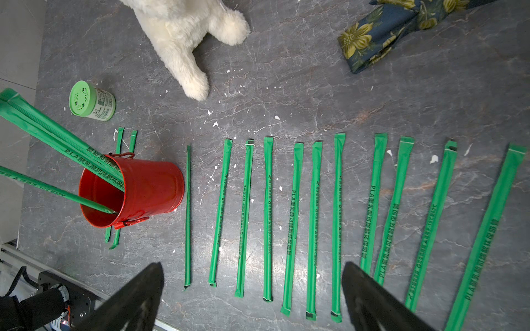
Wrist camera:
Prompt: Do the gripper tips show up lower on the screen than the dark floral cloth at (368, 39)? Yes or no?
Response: Yes.

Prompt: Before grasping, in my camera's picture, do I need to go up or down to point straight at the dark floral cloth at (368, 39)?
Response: up

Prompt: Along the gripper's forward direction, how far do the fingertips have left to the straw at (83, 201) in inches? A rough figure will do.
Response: 5

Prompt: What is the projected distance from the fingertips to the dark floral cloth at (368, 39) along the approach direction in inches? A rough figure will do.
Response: 9

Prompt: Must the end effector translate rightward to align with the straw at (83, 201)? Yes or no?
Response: No.

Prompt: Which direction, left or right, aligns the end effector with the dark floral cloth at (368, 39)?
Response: right

